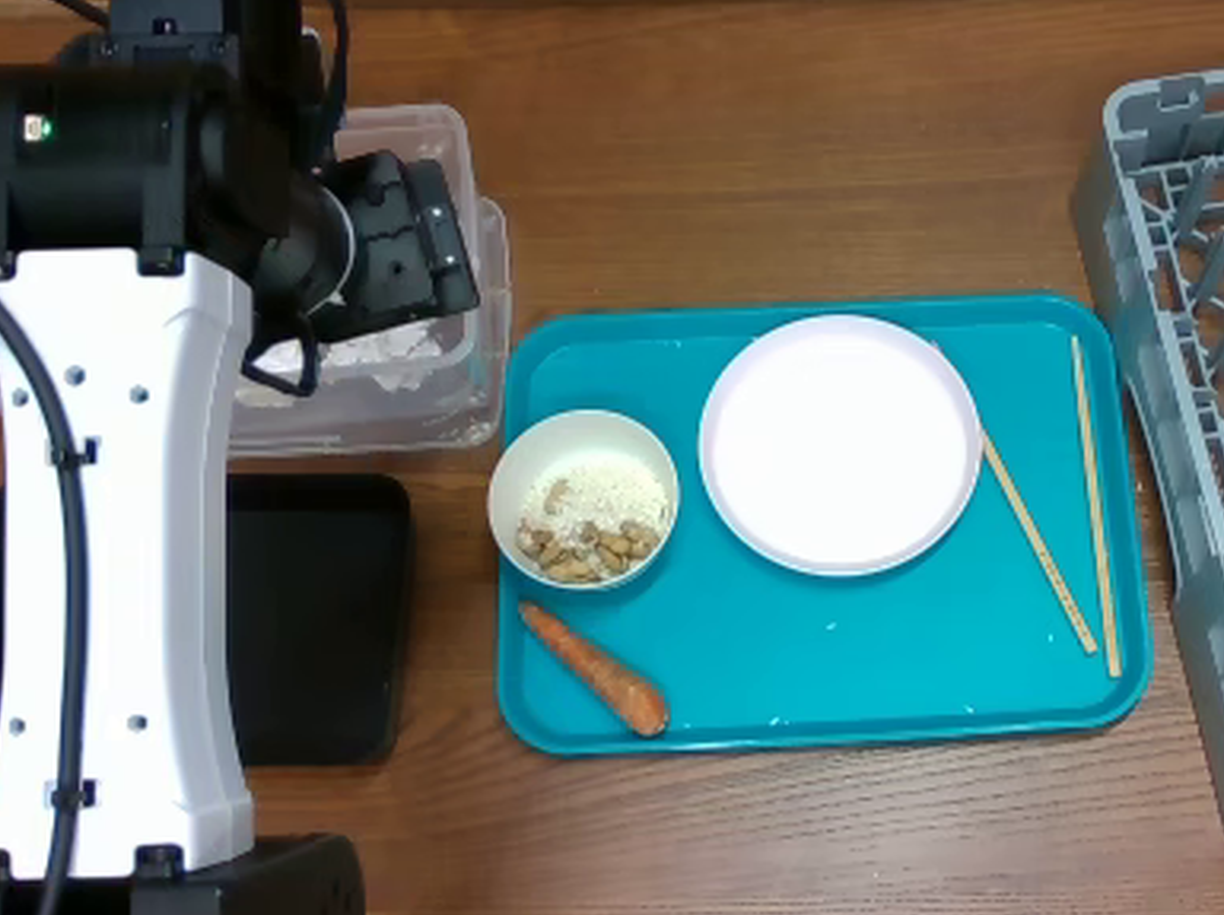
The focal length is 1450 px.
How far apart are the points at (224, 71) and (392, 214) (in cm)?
15.8
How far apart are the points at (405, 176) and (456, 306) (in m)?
0.06
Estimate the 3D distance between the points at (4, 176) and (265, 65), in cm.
11.3
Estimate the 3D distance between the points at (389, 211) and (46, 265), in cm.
19.8
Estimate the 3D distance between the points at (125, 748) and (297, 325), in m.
0.24
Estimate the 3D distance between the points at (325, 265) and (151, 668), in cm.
20.1
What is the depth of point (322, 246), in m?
0.55
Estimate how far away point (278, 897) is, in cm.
43.2
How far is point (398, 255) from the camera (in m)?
0.60
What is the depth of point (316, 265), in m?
0.55
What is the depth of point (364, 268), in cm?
59.6
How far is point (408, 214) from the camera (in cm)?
60.1
